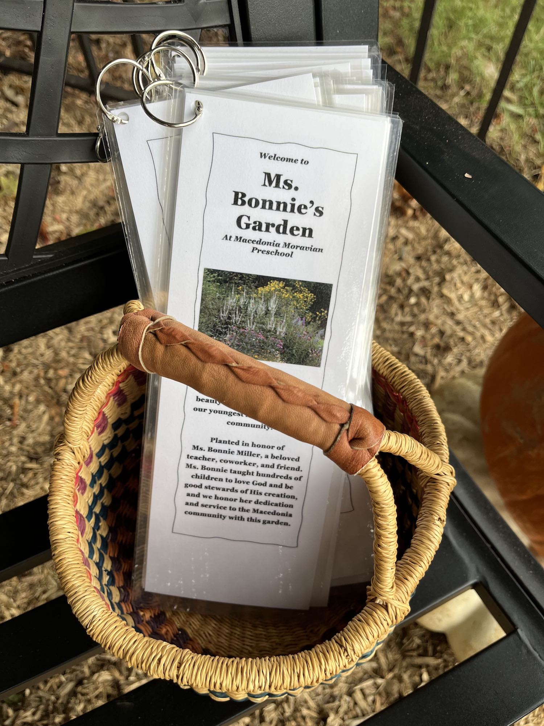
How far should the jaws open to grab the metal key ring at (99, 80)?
Somewhere near 1.2 in.
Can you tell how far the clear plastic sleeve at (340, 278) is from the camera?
About 18.8 in from the camera.
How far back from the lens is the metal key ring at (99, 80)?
Approximately 17.2 in.
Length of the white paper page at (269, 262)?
It measures roughly 10.7 in.
